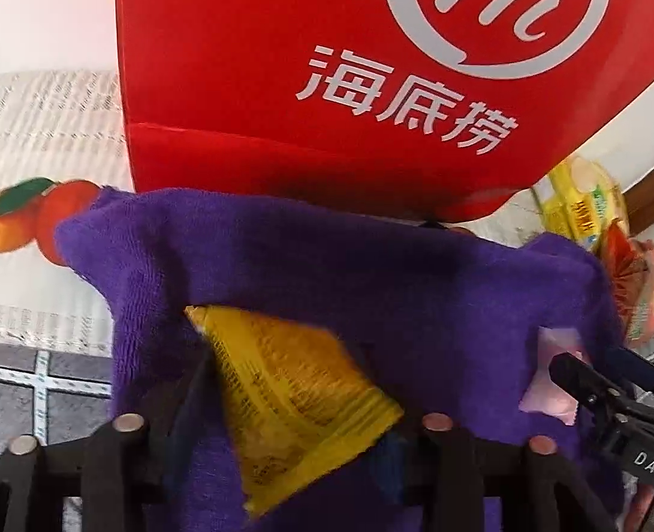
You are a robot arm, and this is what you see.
> how far away is the point at (x=77, y=250) from the camera in this shot
Tell me briefly.
The point at (x=77, y=250) lies at roughly 0.123m from the camera.
> Distance from camera: which is greater, the point at (x=510, y=44) or the purple towel at pixel (x=349, y=274)? Answer in a sentence.
Of the point at (x=510, y=44) and the purple towel at pixel (x=349, y=274), the one with the larger depth is the purple towel at pixel (x=349, y=274).
> How much distance separates the camera from the tall red paper bag at pixel (x=289, y=21)? Answer in a sentence.
The estimated depth of the tall red paper bag at pixel (x=289, y=21) from the camera is 0.094m.
> Quick one: depth of the pink snack packet at pixel (x=545, y=382)? Answer in a sentence.
The photo places the pink snack packet at pixel (x=545, y=382) at a depth of 0.197m.
> What's the range from the camera to the point at (x=180, y=52)? Answer in a sentence.
As far as I can tell, the point at (x=180, y=52) is 0.099m from the camera.
> How far does the camera sit from the point at (x=259, y=286)? Tell me briefly.
Measured from the camera, the point at (x=259, y=286) is 0.152m away.
> the depth at the point at (x=237, y=270)? Answer in a sentence.
The range from the camera to the point at (x=237, y=270) is 0.148m.
> is the point at (x=6, y=314) closer than 0.2m to the camera
True or false?
True.
